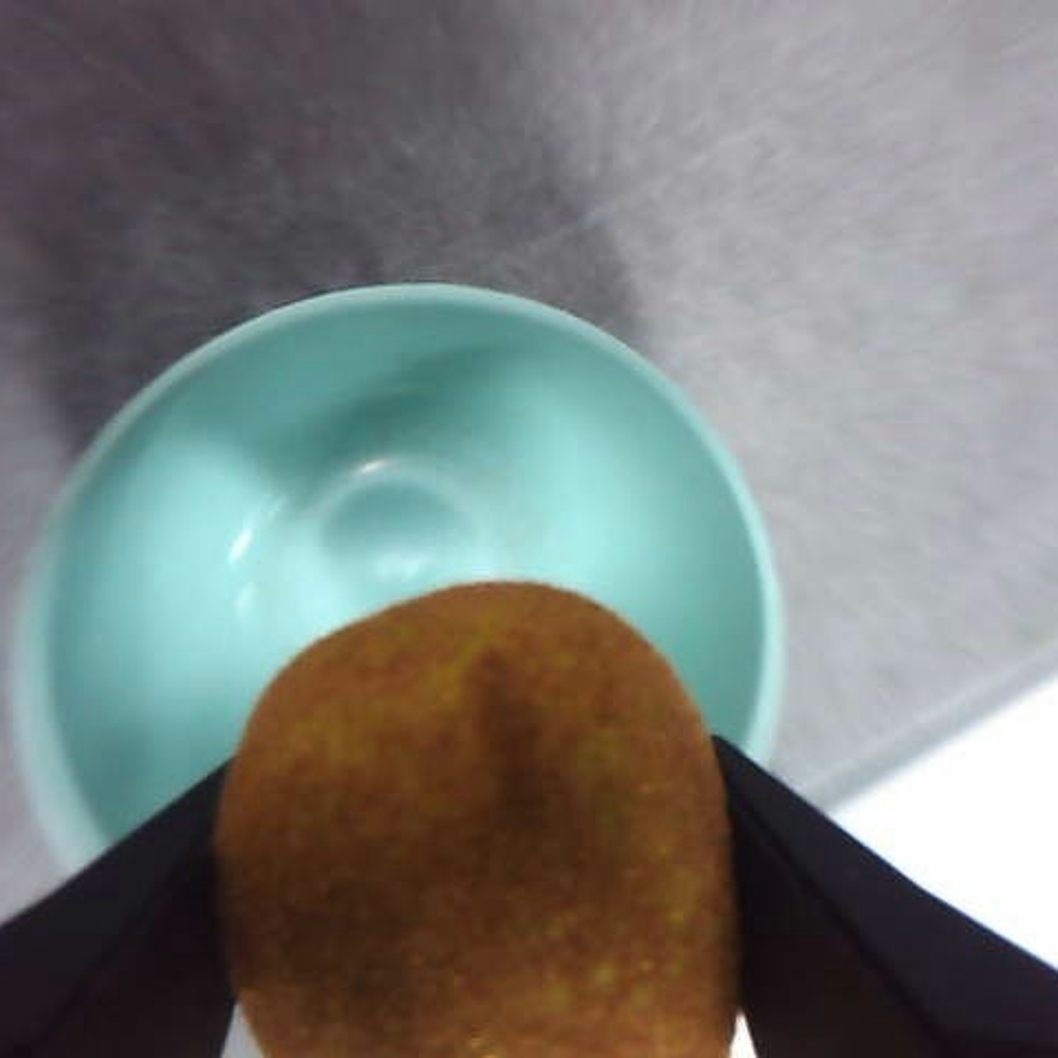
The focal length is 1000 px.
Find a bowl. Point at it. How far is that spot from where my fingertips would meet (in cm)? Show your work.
Where the fingertips would meet: pixel (496, 770), depth ≈ 12.3 cm
Bowl: pixel (375, 446), depth ≈ 19.9 cm
Forward = object depth - fingertip depth = 19.9 - 12.3 = 7.6 cm
Right of the fingertips ≈ -2.3 cm
Down from the fingertips ≈ -4.6 cm
Total distance = √(forward² + right² + down²) = √(7.6² + (-2.3)² + (-4.6)²) = 9.2 cm
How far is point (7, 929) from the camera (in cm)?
8.3
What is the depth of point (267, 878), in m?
0.09
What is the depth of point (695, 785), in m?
0.09
